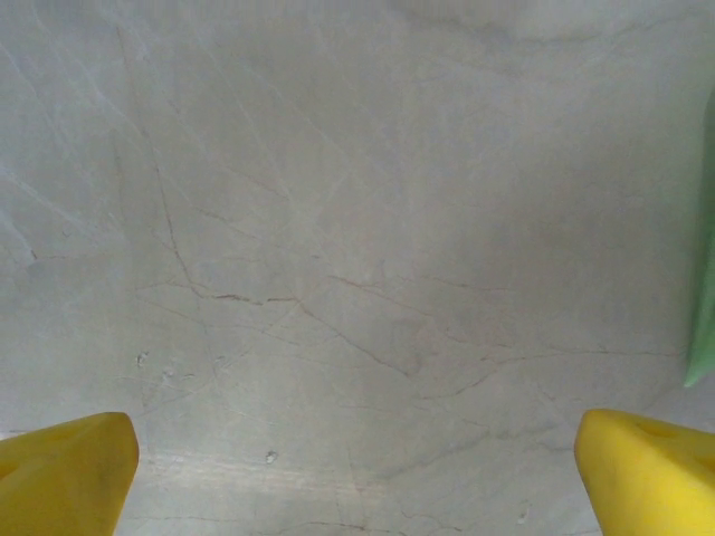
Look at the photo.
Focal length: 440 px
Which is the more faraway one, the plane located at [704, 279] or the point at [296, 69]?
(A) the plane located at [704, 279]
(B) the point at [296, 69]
A
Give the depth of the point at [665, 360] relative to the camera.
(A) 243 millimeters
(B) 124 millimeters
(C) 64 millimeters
A
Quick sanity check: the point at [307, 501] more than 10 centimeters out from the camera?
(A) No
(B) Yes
B
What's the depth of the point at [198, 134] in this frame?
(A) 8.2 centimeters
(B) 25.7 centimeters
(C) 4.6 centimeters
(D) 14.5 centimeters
D
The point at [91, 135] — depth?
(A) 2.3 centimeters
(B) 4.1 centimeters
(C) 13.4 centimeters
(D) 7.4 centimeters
C
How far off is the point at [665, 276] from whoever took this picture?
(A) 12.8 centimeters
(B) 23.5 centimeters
B
